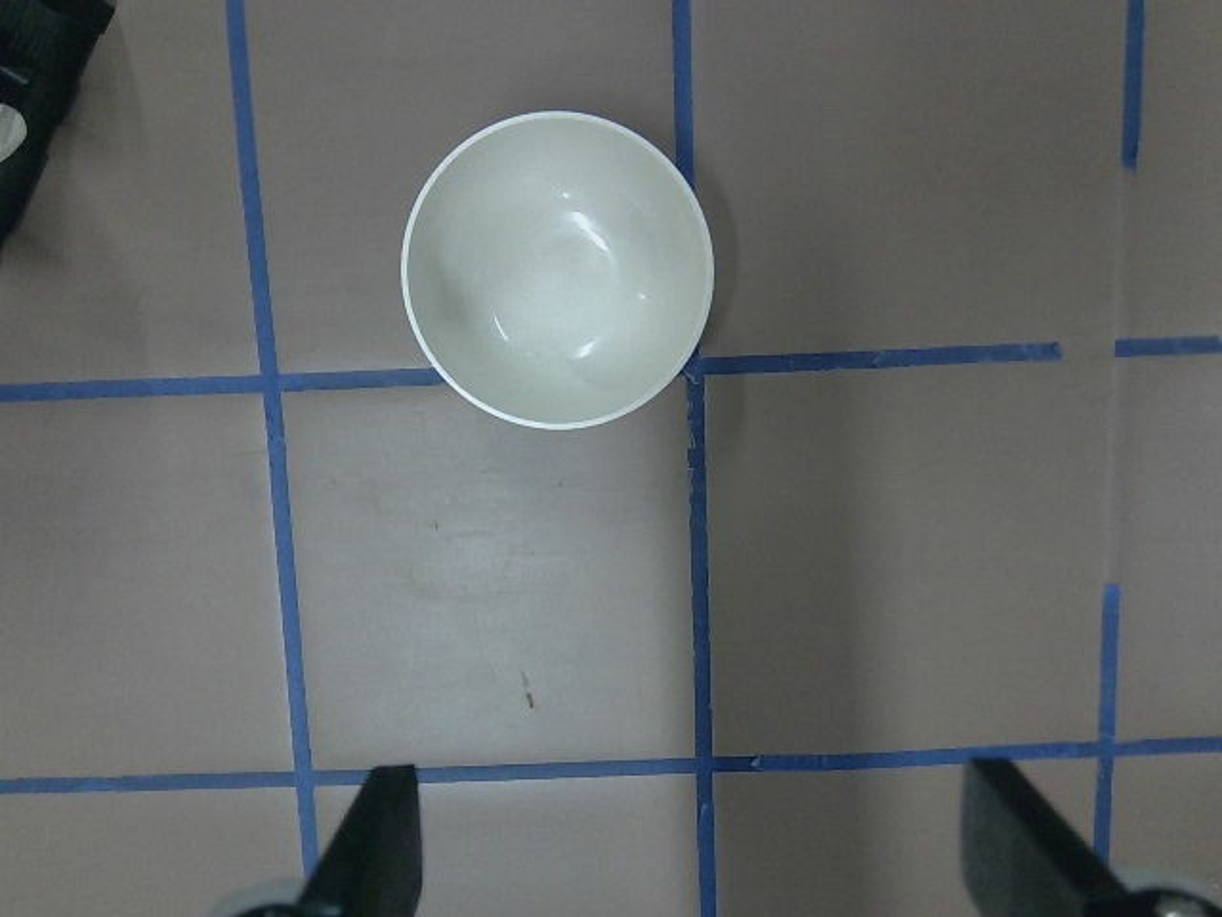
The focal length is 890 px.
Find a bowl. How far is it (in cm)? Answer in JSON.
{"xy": [558, 249], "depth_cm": 49.6}
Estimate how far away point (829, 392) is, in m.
0.503
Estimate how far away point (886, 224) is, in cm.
49.0
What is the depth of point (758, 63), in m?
0.480
